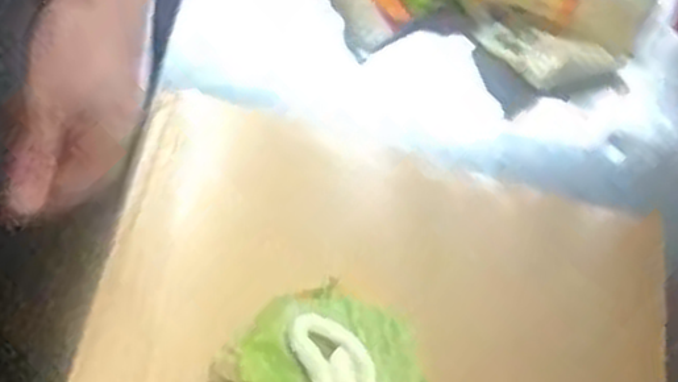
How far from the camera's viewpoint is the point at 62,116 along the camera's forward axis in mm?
540

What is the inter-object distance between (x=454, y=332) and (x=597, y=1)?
0.720ft

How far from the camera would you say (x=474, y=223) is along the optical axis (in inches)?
24.83

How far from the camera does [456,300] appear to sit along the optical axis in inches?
24.63

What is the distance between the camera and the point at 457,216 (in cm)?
63.4

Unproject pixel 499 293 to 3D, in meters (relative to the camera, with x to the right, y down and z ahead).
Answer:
(0.096, 0.060, 0.620)

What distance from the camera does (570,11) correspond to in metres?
0.636

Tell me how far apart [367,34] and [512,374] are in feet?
0.736

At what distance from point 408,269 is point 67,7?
257 millimetres

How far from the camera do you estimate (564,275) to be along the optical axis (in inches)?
24.11

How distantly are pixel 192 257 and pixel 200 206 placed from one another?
30 millimetres

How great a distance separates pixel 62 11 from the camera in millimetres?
525

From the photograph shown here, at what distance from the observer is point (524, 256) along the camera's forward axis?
2.036 feet

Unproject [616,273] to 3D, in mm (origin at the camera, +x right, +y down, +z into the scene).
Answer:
(161, 47, 601)

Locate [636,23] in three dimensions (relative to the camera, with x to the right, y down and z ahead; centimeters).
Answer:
(18.3, -10.4, 62.4)

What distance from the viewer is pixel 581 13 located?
0.633 m
